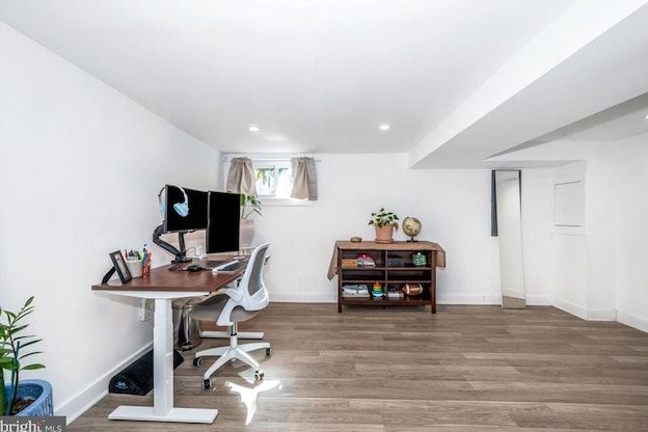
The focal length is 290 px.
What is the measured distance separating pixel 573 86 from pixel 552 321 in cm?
303

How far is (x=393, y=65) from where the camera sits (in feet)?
5.79

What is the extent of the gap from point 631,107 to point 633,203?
4.86 feet

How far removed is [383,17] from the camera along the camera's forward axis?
4.39 feet

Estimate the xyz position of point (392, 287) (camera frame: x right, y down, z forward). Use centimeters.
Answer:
(96, 100, 408)

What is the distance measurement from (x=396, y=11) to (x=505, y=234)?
3686 mm

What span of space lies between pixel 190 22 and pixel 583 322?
15.5ft

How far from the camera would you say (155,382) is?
5.94ft

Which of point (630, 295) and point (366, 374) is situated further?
point (630, 295)

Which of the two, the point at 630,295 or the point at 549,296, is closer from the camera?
the point at 630,295

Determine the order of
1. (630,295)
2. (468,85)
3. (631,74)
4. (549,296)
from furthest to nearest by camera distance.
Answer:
(549,296)
(630,295)
(468,85)
(631,74)

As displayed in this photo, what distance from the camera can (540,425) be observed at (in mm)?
1753

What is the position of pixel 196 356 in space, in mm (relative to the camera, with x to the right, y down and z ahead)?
(-1071, 1186, 2461)

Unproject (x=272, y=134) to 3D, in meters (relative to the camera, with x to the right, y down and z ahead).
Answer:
(-0.58, -0.92, 3.29)

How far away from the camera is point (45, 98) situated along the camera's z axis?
166 cm

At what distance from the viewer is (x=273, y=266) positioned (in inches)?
168

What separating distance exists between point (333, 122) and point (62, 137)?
6.61 feet

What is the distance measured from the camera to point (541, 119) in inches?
83.4

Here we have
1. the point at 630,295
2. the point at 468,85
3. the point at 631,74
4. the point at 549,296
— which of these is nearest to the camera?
the point at 631,74

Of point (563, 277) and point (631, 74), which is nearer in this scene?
point (631, 74)

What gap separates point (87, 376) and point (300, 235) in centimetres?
275

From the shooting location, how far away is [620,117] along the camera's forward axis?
8.71 ft

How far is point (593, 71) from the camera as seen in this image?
1416mm
